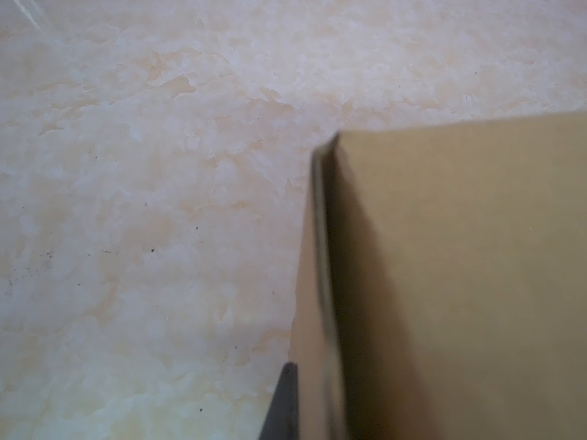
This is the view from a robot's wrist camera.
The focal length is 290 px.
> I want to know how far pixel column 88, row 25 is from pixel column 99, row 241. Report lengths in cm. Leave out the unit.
28.7
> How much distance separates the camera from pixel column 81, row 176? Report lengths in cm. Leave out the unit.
32.2
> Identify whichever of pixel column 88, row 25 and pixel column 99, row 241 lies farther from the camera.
pixel column 88, row 25
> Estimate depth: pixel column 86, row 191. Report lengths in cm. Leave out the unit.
31.7
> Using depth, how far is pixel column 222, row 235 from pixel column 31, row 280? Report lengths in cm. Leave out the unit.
18.1
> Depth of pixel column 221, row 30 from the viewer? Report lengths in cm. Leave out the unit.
39.9
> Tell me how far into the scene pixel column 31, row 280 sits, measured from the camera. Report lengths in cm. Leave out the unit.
28.6
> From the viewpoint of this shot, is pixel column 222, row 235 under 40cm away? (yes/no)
Yes
